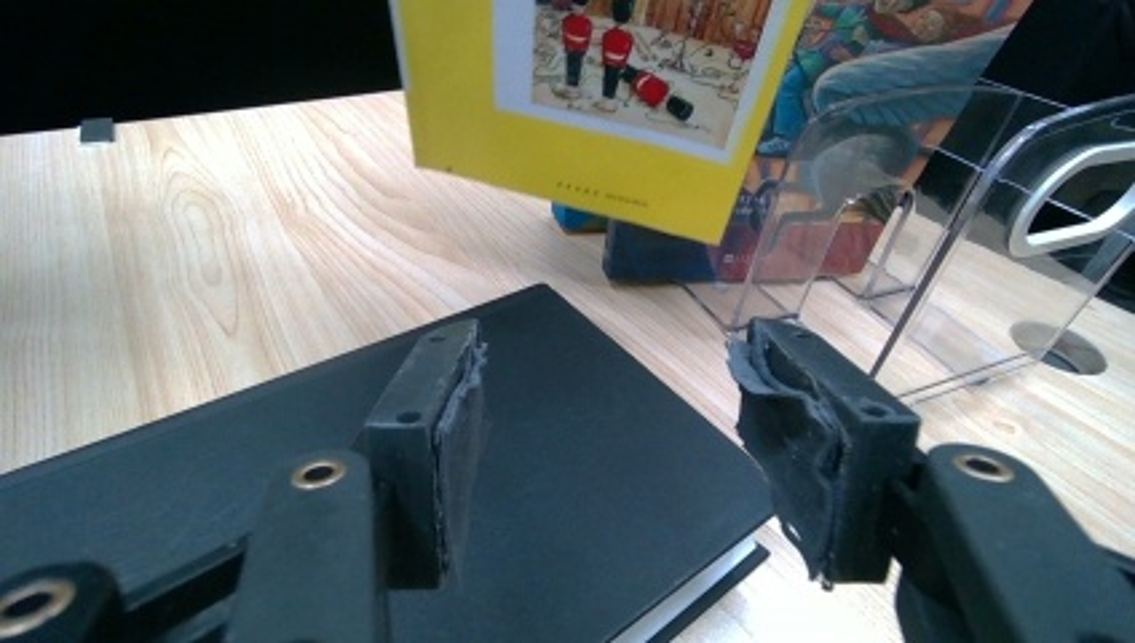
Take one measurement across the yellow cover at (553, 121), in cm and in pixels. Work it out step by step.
Real size ~ 15.9 cm
Endpoints: (410, 121), (761, 121)
Apparent size = 761 - 410 = 351 px
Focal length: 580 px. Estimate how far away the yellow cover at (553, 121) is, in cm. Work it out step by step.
Depth = focal length * real size / apparent size = 580 * 15.9 / 351 = 26.3 cm
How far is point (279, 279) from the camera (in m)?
0.324
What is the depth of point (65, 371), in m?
0.259
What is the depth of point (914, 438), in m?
0.069
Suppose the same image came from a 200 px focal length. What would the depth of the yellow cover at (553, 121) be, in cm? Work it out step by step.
Depth = focal length * real size / apparent size = 200 * 15.9 / 351 = 9.1 cm
